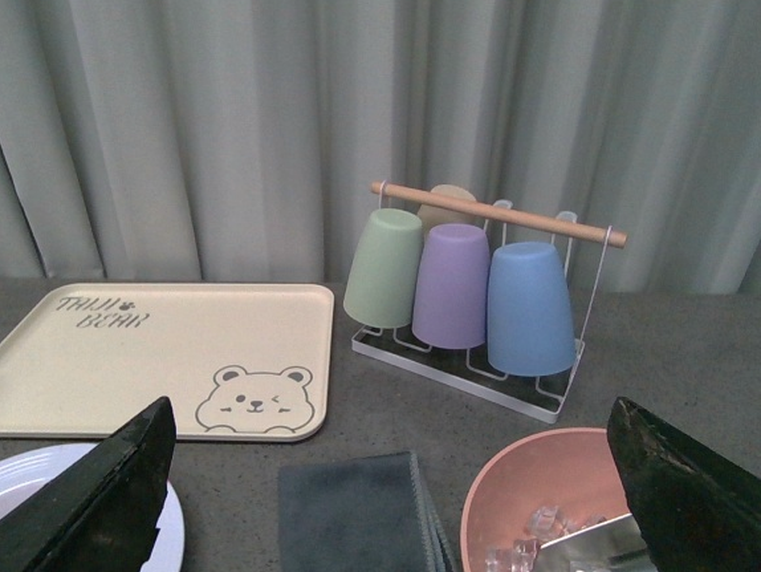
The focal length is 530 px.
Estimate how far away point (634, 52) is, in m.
0.613
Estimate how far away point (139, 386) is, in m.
0.559
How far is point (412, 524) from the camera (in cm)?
40.2
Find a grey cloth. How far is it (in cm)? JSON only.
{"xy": [357, 526], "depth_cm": 40.4}
